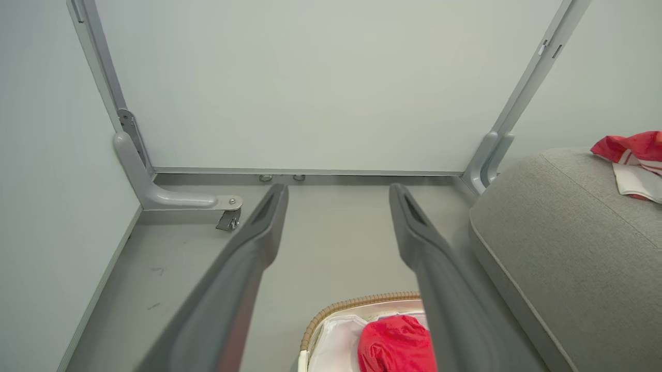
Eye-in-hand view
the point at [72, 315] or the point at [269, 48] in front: point at [72, 315]
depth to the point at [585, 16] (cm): 57.2
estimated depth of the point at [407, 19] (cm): 51.7
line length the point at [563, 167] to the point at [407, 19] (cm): 41.7
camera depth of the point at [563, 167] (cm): 44.5
